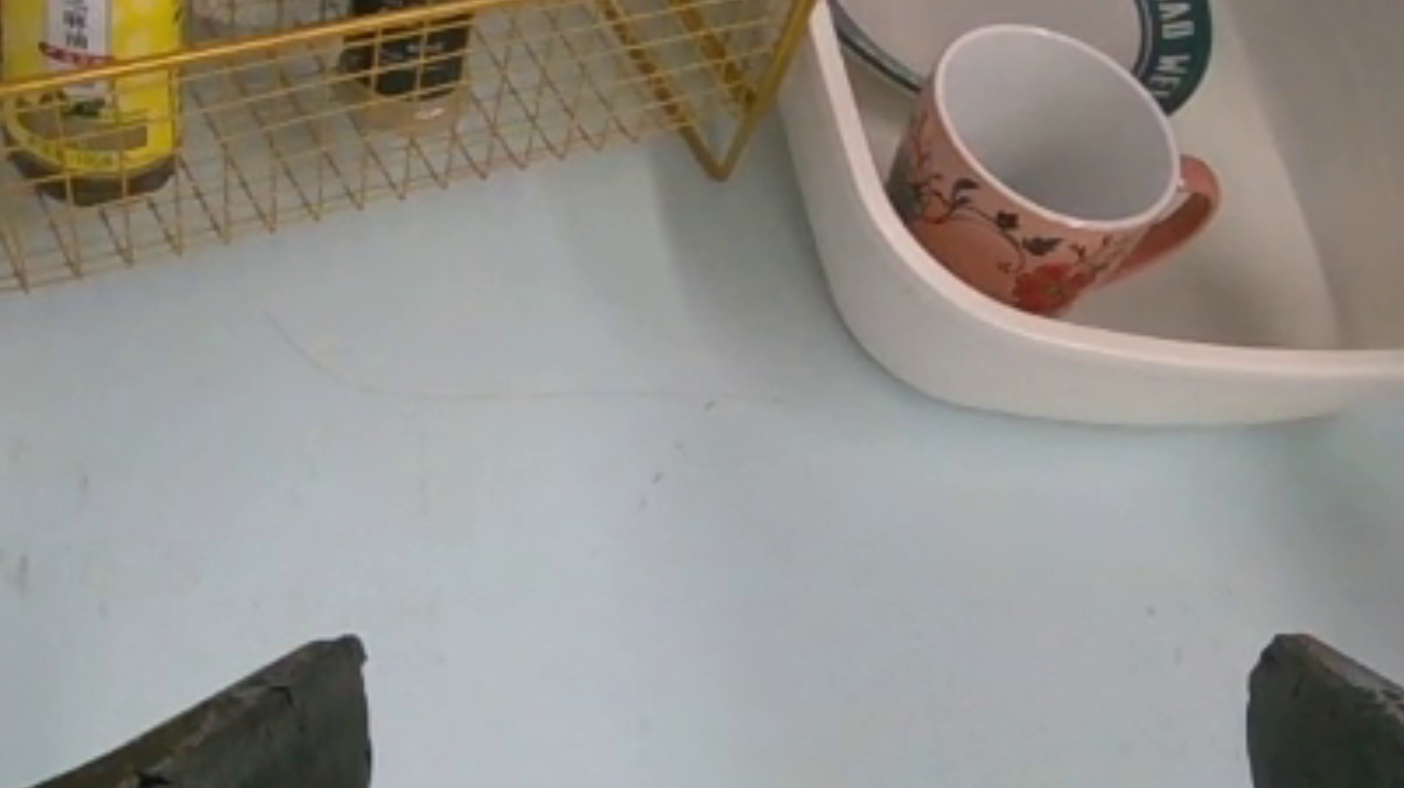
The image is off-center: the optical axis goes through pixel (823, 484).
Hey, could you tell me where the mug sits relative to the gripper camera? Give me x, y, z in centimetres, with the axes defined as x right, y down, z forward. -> (6.7, -12.2, 47.9)
